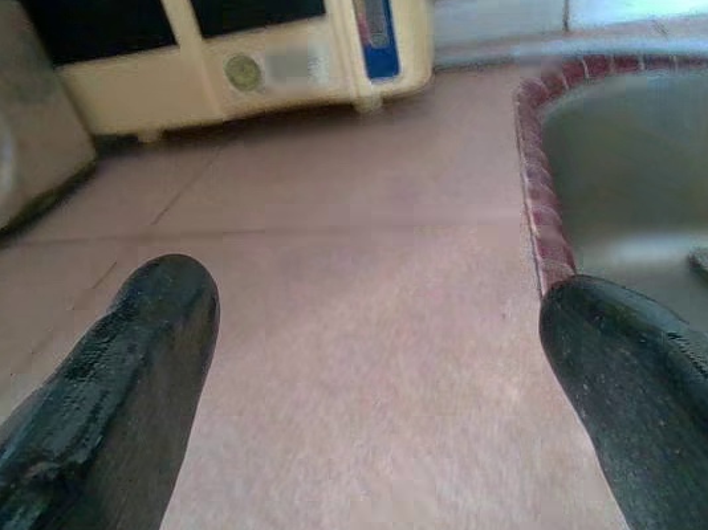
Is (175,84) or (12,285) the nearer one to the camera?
(12,285)

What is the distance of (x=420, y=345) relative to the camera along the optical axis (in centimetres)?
17.1

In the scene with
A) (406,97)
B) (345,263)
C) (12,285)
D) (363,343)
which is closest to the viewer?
(363,343)

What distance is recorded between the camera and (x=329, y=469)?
14.0 centimetres

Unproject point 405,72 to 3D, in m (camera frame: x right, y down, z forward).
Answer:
(0.028, -0.106, 0.292)

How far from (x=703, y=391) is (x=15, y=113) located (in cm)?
32.3

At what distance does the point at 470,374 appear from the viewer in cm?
15.8

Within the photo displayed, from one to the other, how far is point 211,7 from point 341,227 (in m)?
0.145

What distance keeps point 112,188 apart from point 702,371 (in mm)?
323

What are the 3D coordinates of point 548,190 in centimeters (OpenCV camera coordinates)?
(8.7, -3.4, 23.8)

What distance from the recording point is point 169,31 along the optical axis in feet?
0.957

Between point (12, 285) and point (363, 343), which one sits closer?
point (363, 343)

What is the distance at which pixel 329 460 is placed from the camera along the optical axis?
5.61 inches

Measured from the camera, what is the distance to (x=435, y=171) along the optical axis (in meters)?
0.267

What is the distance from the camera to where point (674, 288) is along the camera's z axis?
369 mm

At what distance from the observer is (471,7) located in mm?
410

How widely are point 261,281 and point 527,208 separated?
4.50 inches

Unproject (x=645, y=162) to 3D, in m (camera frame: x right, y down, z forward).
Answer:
(0.199, -0.070, 0.361)

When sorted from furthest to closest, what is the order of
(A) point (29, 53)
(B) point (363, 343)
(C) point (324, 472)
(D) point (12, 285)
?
(A) point (29, 53)
(D) point (12, 285)
(B) point (363, 343)
(C) point (324, 472)

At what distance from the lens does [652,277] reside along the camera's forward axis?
376 mm

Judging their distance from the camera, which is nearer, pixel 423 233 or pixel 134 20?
pixel 423 233

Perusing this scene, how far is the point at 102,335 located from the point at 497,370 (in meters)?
0.116

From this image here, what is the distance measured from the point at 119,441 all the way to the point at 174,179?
10.81 inches
